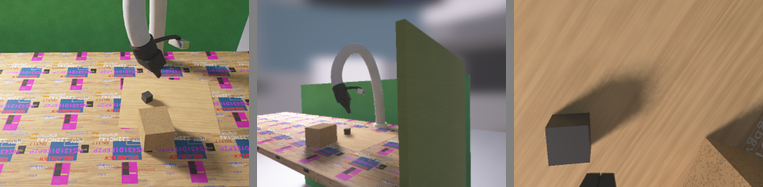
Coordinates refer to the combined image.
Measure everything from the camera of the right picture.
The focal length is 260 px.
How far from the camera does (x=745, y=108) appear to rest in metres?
0.246

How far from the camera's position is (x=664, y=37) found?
0.720ft

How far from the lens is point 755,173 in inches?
7.87

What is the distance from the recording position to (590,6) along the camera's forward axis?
0.676 feet

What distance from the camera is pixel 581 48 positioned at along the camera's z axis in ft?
0.699

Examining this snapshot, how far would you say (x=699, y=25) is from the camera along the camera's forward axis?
22.1cm

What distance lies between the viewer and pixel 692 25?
220 mm

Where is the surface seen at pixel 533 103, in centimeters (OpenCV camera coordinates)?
(-8.4, 0.8, 21.9)

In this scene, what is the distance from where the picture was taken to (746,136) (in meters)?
0.255
